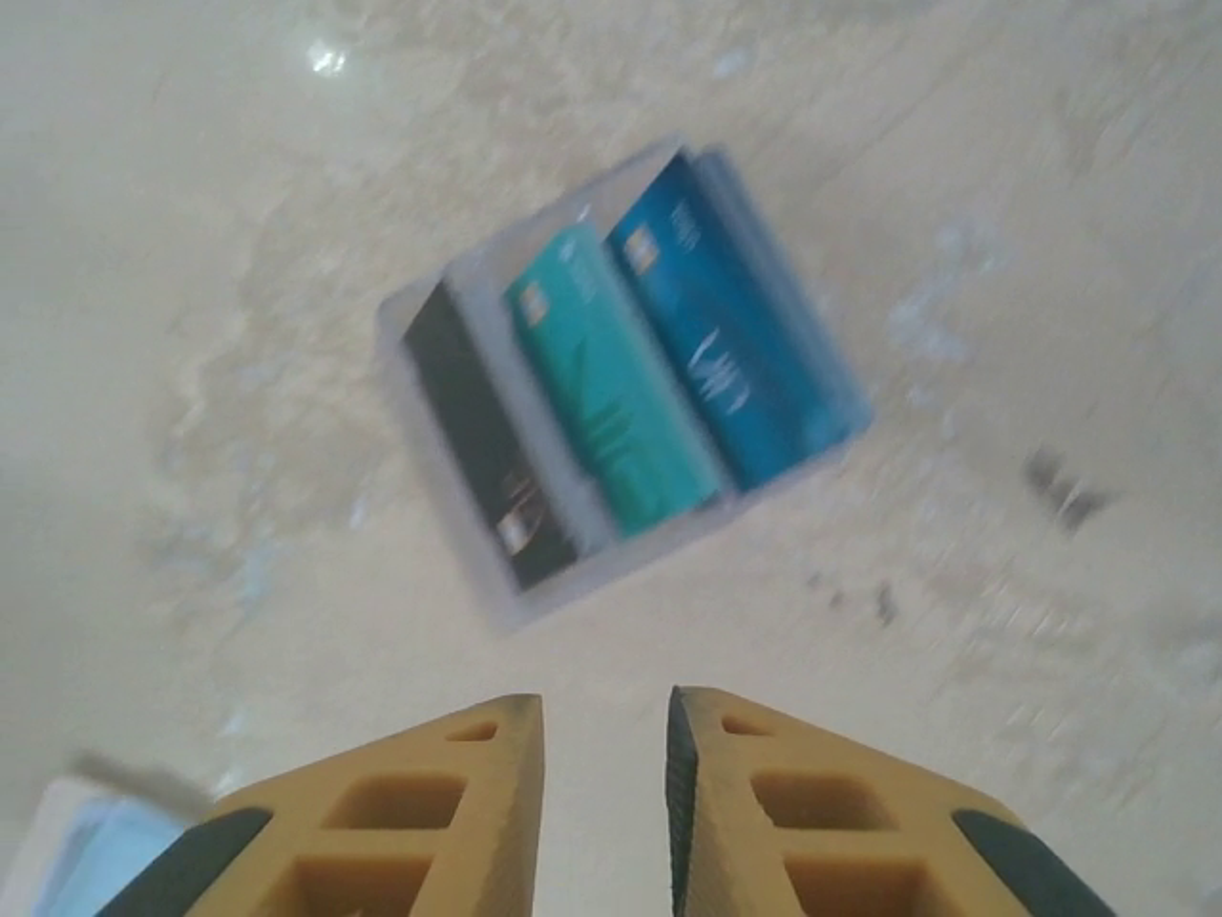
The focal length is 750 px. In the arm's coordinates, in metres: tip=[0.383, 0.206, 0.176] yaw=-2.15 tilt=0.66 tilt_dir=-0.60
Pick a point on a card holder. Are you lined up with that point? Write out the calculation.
Card holder: at (86, 851)
Going straight down, the gripper lands at: (608, 649)
Error right in the picture ~ -0.166 m
Error up in the picture ~ -0.063 m
Picture right, in the arm's axes = (cos(yaw), sin(yaw)) = (cos(-2.15), sin(-2.15)) = (-0.547, -0.837)
Picture up, in the arm's axes = (-sin(yaw), cos(yaw)) = (0.837, -0.547)
Move = error right * picture right + error up * picture up = -0.166 * (-0.547, -0.837) + (-0.063) * (0.837, -0.547) = (0.038, 0.173) m
Target = tip + move = (0.383, 0.206) + (0.038, 0.173) = (0.421, 0.379) m
Distance to move = sqrt(0.038**2 + 0.173**2) = 0.177 m
Lined up (within 0.02 m)? 0.177 >= 0.02, so no
